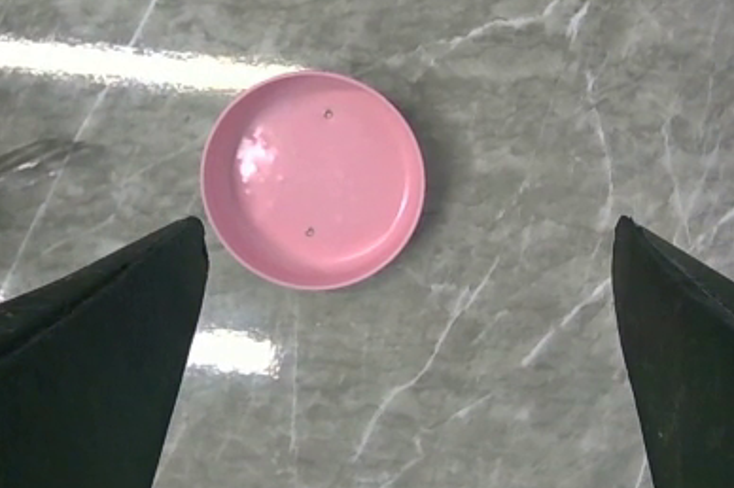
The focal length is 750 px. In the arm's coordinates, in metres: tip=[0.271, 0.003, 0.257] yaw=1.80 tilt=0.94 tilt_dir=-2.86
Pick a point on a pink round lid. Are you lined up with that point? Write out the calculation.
Pink round lid: pixel (313, 167)
Spot straight below the gripper: (456, 207)
Offset right in the image ≈ -0.075 m
Offset up in the image ≈ 0.021 m
Image right, in the arm's axes = (cos(yaw), sin(yaw)) = (cos(1.80), sin(1.80)) = (-0.227, 0.974)
Image up, in the arm's axes = (-sin(yaw), cos(yaw)) = (-0.974, -0.227)
Move = offset right × image right + offset up × image up = -0.075 × (-0.227, 0.974) + 0.021 × (-0.974, -0.227) = (-0.003, -0.078) m
Goal = tip + move = (0.271, 0.003) + (-0.003, -0.078) = (0.268, -0.075) m
Distance to move = √((-0.003)² + (-0.078)²) = 0.078 m
Lined up (within 0.02 m)? 0.078 ≥ 0.02, so no
